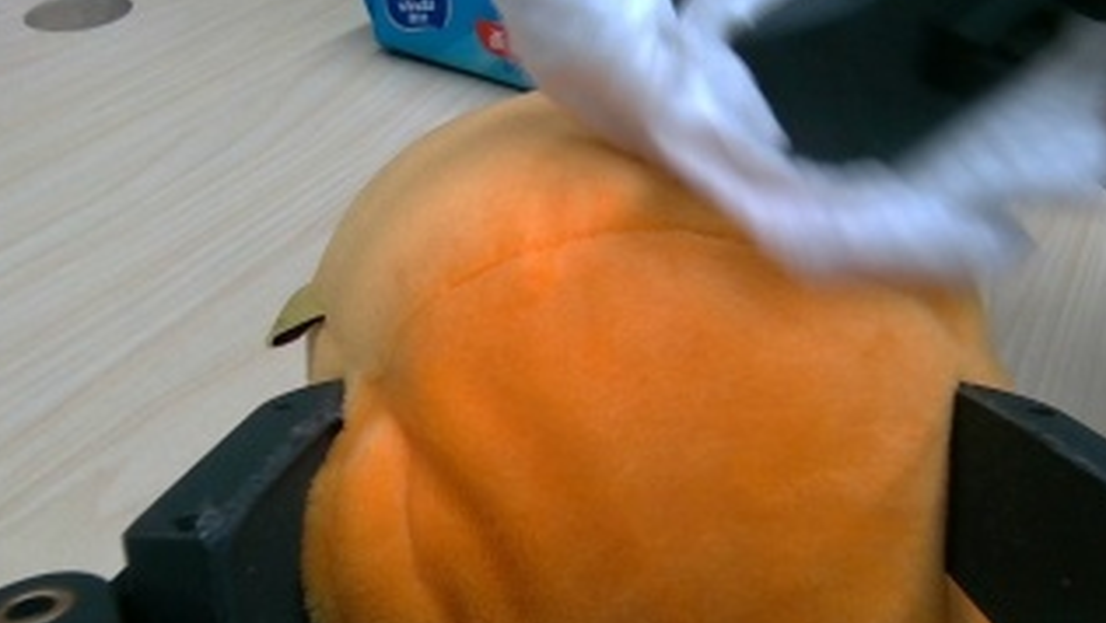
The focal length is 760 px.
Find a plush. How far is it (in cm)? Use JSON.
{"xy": [628, 498], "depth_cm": 7.3}
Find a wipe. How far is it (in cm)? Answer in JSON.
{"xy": [628, 57], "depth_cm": 7.5}
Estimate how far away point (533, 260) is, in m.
0.08
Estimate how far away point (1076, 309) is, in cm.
24.7
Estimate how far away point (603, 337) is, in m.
0.07
